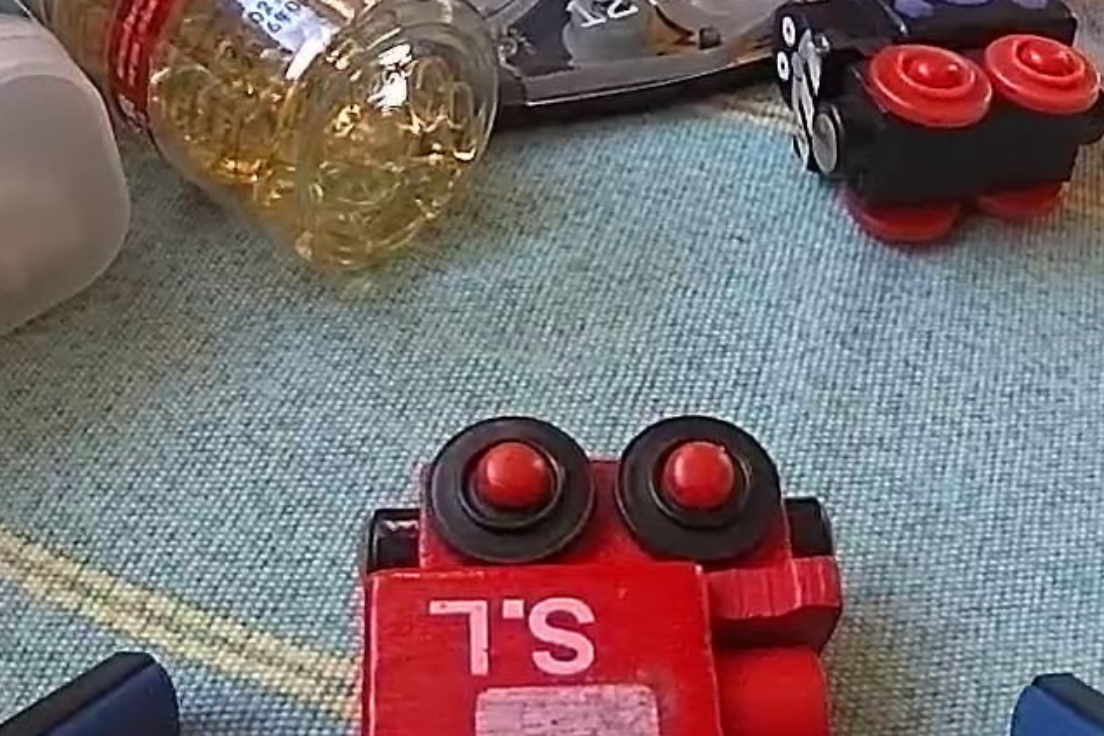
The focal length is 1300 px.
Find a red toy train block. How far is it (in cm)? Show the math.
Position in the image: (580, 696)
Endpoints: (363, 659), (818, 655)
Size in pixels = sqrt((818 - 363)^2 + (659 - 655)^2) = 455 px
Physical size: about 4.8 cm
Distance = focal length * physical size / size in pixels = 1300 * 4.8 / 455 = 13.7 cm
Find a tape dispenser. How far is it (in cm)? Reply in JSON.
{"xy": [660, 0], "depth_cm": 23.0}
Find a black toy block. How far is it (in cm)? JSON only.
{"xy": [946, 105], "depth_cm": 18.8}
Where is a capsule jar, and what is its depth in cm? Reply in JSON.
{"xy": [261, 52], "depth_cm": 17.2}
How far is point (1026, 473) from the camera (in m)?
0.181
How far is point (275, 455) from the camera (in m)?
0.177
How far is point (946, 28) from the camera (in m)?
0.203
